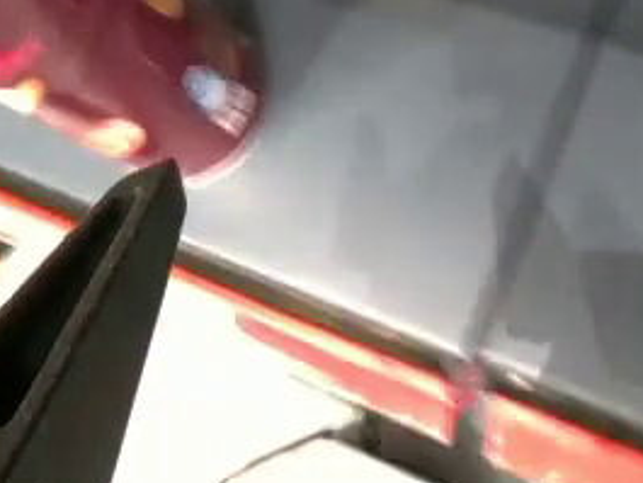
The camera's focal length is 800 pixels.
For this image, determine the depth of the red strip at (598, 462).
The depth is 25.2 cm.
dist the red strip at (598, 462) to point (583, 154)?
Straight line: 10.4 cm.
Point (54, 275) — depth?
Maybe 10.5 cm.
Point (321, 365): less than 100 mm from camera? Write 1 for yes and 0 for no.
0
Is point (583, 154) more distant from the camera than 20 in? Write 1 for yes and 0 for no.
0
